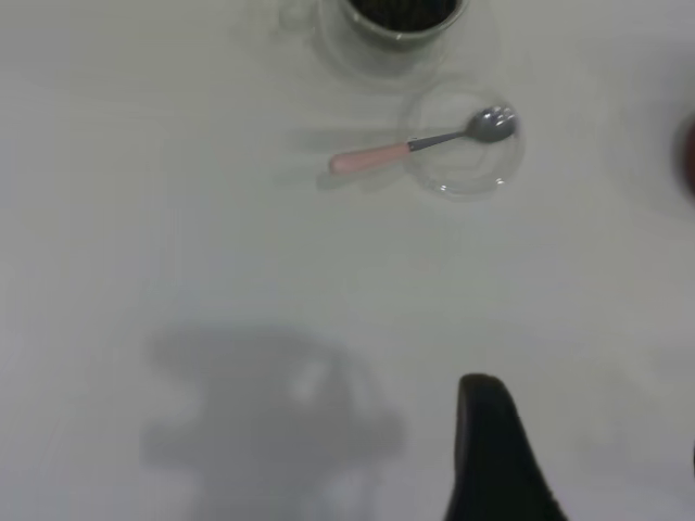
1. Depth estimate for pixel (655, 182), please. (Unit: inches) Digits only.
19
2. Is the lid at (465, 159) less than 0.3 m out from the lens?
no
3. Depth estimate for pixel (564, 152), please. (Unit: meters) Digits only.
0.49
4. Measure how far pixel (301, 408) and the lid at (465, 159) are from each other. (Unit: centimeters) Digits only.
21
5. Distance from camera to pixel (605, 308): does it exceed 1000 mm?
no
